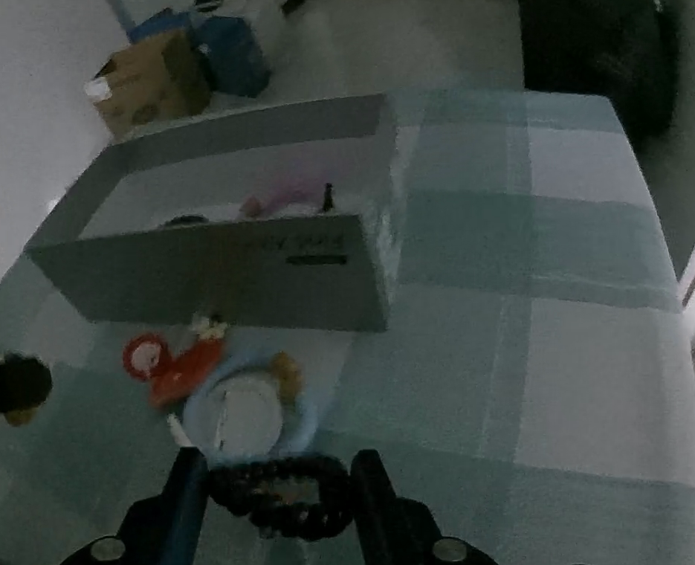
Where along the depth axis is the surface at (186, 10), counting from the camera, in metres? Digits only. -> 1.402
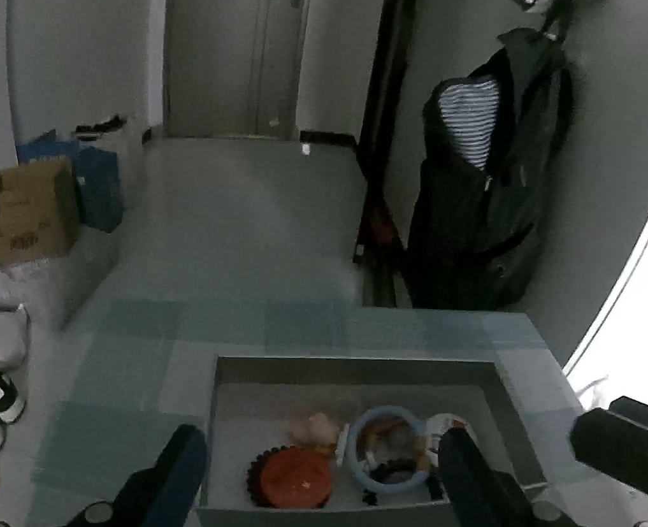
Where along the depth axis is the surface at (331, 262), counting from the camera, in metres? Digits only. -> 1.245
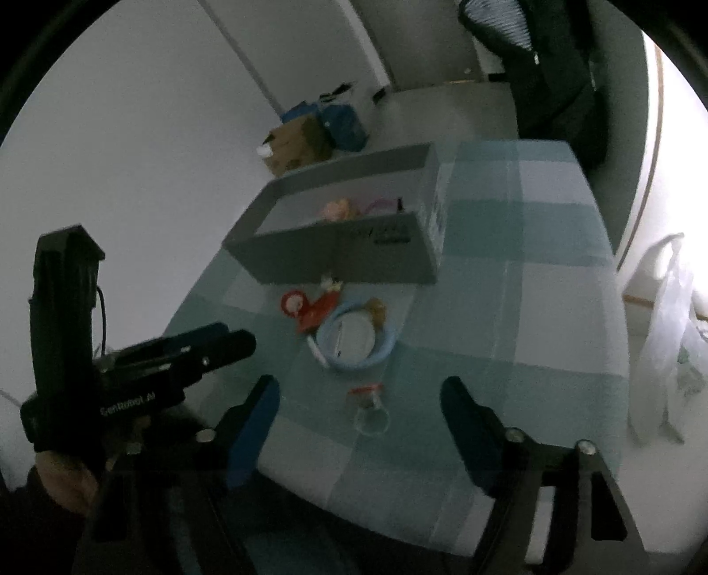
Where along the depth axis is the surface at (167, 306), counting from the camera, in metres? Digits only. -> 0.879
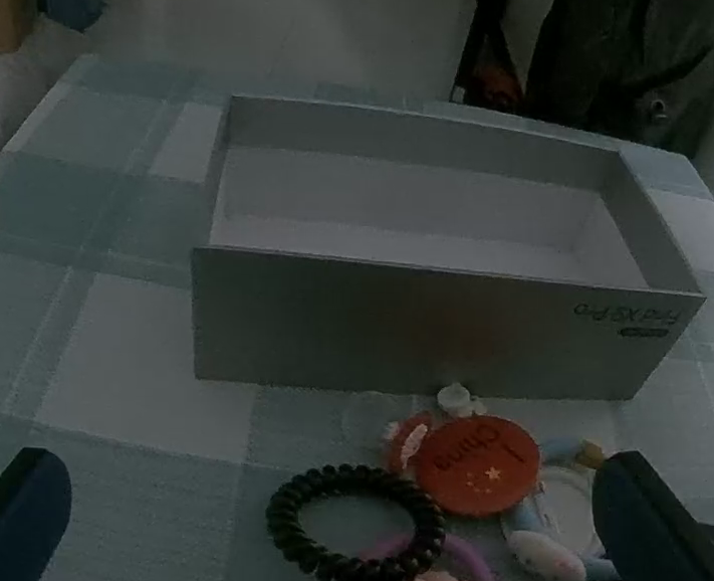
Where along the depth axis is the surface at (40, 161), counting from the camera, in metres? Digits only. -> 0.279
